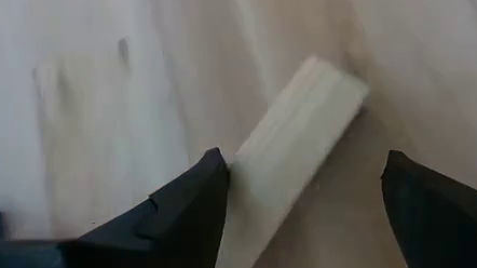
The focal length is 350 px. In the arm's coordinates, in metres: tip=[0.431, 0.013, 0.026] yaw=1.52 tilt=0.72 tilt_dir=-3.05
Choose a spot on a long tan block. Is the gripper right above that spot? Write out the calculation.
Long tan block: at (289, 146)
Where the gripper would land: (303, 171)
Offset right in the image ≈ -0.004 m
Offset up in the image ≈ 0.008 m
Image right, in the arm's axes = (cos(yaw), sin(yaw)) = (cos(1.52), sin(1.52)) = (0.051, 0.999)
Image up, in the arm's axes = (-sin(yaw), cos(yaw)) = (-0.999, 0.051)
Move = offset right × image right + offset up × image up = -0.004 × (0.051, 0.999) + 0.008 × (-0.999, 0.051) = (-0.008, -0.004) m
Goal = tip + move = (0.431, 0.013) + (-0.008, -0.004) = (0.423, 0.009) m
Length of the move = √((-0.008)² + (-0.004)²) = 0.009 m
Lined up (within 0.02 m)? 0.009 < 0.02, so yes
